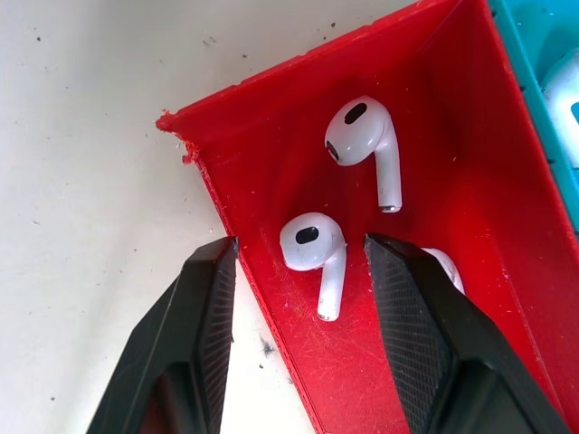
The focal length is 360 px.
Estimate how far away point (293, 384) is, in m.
0.117
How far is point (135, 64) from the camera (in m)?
0.112
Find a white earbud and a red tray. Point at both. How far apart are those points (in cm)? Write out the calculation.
White earbud: pixel (312, 241), depth: about 9.7 cm
Red tray: pixel (477, 221), depth: about 10.7 cm
Offset across the image: about 5.1 cm
Depth offset = 10.7 - 9.7 = 1.0 cm
Distance = sqrt(offset across the image^2 + depth offset^2) = sqrt(5.1^2 + 1.0^2) = 5.2 cm
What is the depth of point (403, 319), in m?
0.074
